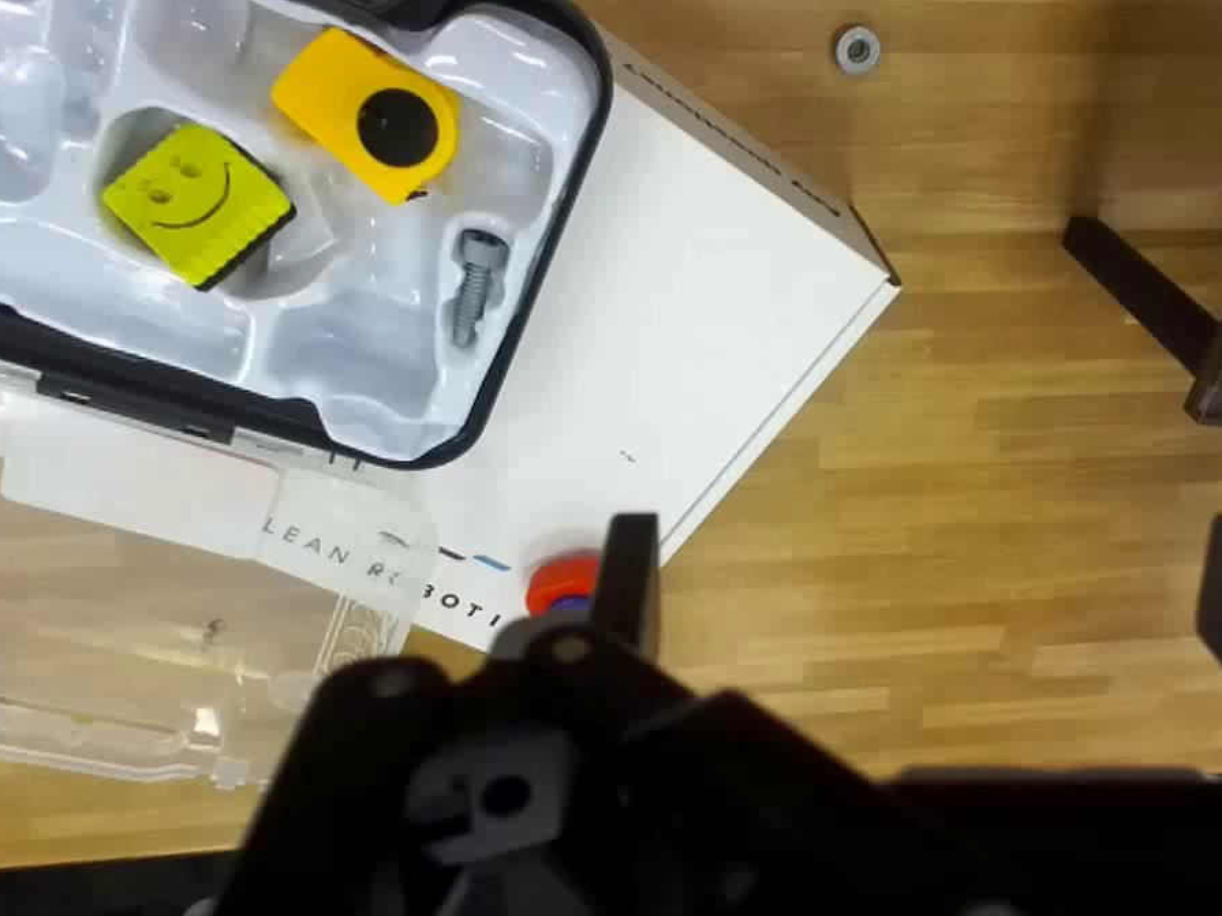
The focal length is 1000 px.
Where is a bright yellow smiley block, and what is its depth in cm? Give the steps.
Pixel: (198, 201)
Endpoints: (149, 246), (250, 158)
Span in pixels = sqrt((250 - 149)^2 + (246 - 158)^2) = 134 px
Actual span: about 5.3 cm
Depth = focal length * actual span / span in pixels = 1000 * 5.3 / 134 = 39.6 cm
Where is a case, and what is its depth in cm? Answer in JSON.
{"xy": [101, 651], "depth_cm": 61.9}
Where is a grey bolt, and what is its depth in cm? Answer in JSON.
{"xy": [484, 251], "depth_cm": 43.2}
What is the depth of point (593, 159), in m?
0.46
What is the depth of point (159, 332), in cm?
43.9
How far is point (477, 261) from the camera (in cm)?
43.4
